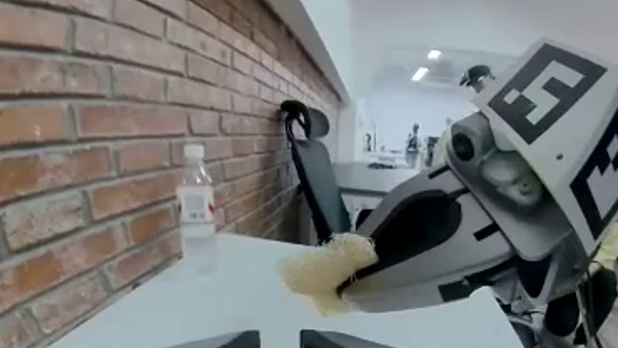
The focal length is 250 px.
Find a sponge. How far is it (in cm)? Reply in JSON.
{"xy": [313, 275], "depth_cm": 15.1}
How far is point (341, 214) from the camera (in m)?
1.08
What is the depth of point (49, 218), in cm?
25.3
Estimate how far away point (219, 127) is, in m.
0.59
